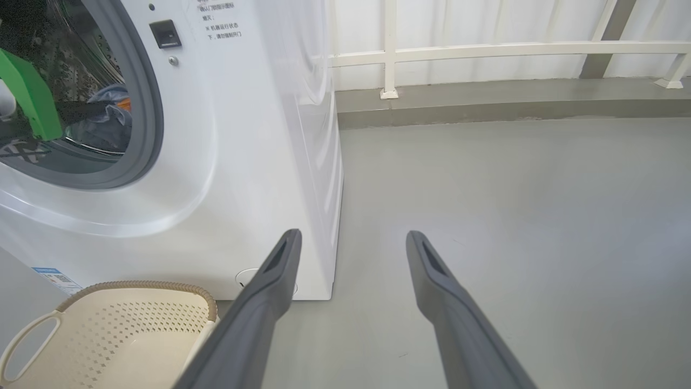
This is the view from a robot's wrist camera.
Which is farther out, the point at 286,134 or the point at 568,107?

Farther: the point at 568,107

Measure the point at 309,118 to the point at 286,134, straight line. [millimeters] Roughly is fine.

It comes to 90 mm.

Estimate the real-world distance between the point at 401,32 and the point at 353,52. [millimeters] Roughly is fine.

approx 174 mm

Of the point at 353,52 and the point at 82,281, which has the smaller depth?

That's the point at 82,281.

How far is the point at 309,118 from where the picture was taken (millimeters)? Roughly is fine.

It's roughly 346 mm from the lens.

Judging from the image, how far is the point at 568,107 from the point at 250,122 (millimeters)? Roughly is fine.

Approximately 1146 mm.

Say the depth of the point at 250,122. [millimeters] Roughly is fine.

Maybe 256 mm.

